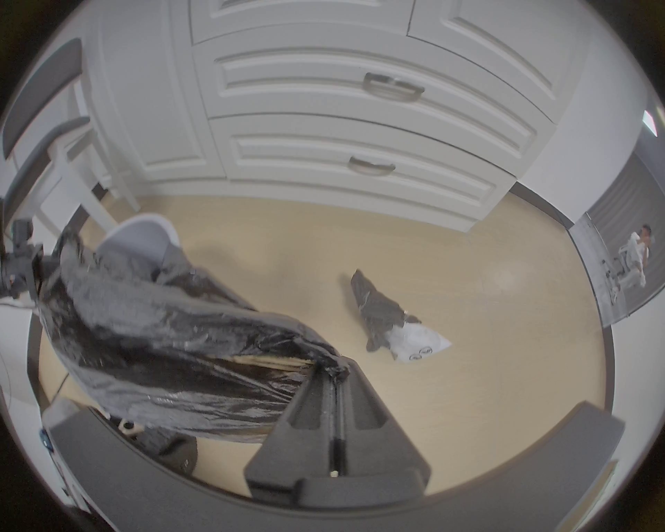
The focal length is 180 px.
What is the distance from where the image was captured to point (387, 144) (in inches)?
13.26

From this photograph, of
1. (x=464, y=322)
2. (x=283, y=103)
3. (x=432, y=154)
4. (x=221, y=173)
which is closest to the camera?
(x=283, y=103)

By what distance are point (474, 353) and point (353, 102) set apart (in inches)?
24.44

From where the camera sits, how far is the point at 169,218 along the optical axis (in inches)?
18.37

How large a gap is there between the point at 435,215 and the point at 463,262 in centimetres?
17.0

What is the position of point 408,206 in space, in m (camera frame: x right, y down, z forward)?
(0.224, -0.177, 0.492)

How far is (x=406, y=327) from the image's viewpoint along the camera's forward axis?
30.0 cm

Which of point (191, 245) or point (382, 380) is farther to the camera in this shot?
point (191, 245)

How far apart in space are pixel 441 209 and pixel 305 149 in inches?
16.35

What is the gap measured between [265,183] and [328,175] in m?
0.190

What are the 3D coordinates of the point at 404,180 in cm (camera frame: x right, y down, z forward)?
(18.5, -21.8, 41.3)

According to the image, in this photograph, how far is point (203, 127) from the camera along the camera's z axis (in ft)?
1.008

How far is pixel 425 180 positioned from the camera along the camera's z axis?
1.310 feet

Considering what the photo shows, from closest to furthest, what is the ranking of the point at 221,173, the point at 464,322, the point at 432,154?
the point at 432,154 < the point at 464,322 < the point at 221,173

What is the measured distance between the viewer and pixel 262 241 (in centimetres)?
45.1

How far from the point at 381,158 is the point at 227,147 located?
384 mm

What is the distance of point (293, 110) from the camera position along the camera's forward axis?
0.950 ft

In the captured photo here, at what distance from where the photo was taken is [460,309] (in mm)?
404

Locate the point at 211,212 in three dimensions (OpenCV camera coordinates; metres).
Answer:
(-0.380, -0.172, 0.488)

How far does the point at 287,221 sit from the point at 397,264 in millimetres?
323

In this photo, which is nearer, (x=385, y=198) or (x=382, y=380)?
(x=382, y=380)

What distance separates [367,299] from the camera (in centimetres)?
29.2

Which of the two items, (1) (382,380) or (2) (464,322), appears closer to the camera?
(1) (382,380)
